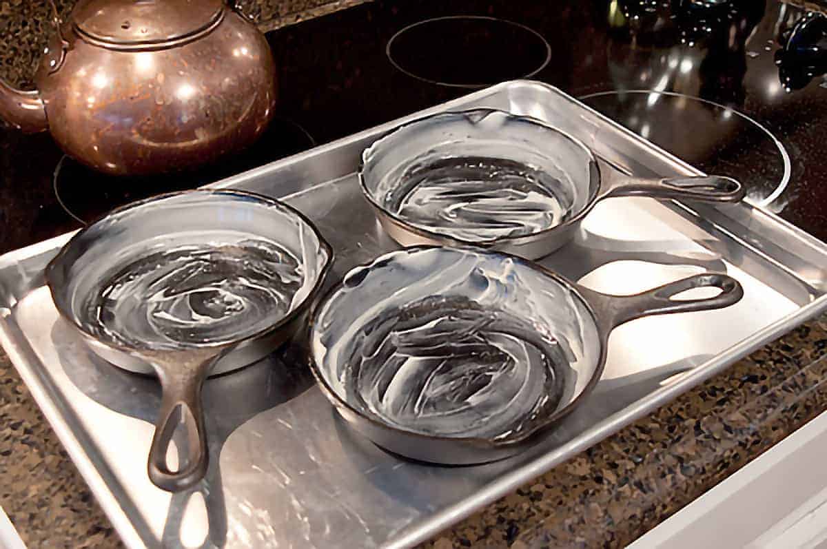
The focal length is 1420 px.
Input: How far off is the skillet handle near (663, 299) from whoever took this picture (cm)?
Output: Around 81.7 centimeters.
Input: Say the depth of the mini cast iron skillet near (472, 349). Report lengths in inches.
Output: 32.0 inches.
